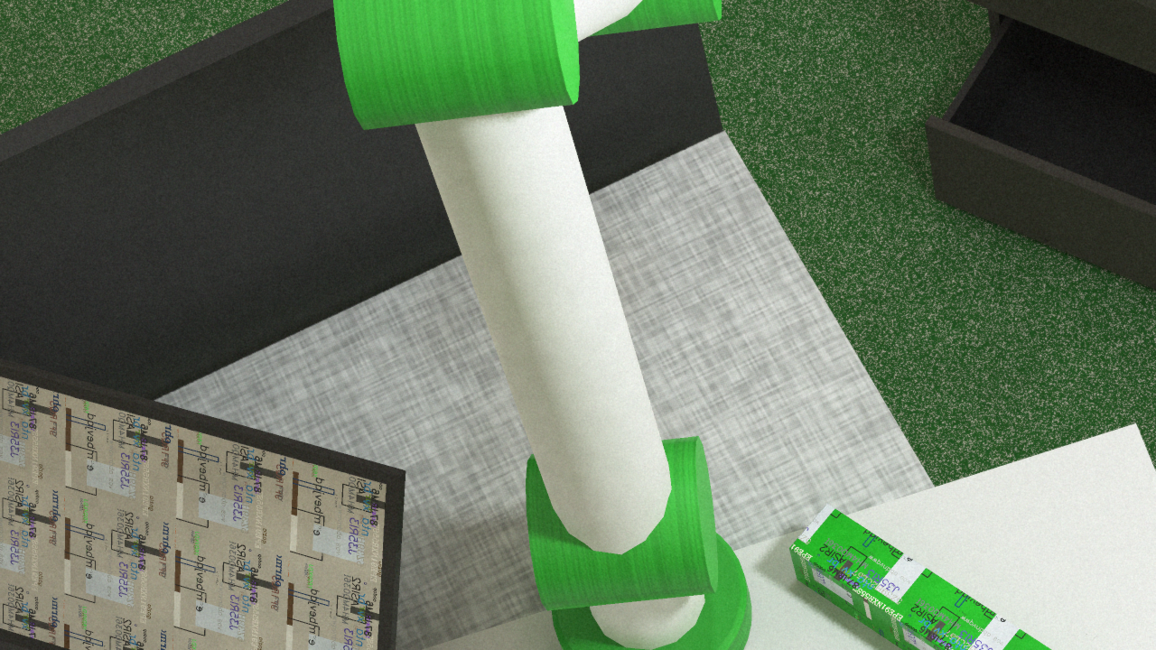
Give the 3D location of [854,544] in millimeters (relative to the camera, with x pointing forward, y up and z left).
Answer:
(2240, -139, -175)

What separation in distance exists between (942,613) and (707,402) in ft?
0.813

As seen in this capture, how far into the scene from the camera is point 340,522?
2.195 meters

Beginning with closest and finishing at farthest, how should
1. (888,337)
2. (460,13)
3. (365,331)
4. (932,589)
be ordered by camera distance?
(460,13) → (932,589) → (365,331) → (888,337)

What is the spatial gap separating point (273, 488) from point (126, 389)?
1.054 feet

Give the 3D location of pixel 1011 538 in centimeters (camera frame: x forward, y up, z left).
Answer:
(227.6, -13.7, -27.9)

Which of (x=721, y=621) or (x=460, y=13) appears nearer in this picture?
(x=460, y=13)

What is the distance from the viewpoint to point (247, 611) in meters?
2.253

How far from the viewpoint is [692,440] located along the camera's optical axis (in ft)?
7.076

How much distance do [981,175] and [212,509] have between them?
4.255 feet

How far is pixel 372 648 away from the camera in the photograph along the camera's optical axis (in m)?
2.225

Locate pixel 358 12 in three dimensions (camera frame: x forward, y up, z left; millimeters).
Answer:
(1688, 149, 104)

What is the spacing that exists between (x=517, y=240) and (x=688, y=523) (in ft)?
1.128

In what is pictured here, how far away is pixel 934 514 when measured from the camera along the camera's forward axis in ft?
7.527

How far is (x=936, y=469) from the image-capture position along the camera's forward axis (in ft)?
10.830

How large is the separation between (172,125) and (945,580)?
1.886ft

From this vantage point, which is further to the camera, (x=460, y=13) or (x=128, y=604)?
(x=128, y=604)

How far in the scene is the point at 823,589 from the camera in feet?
7.431

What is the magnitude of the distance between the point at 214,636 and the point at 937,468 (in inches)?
46.36

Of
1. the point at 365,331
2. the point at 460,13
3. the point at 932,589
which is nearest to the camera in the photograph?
the point at 460,13

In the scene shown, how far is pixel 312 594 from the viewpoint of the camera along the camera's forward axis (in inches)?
87.66

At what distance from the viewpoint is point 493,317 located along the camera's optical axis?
1.915 metres
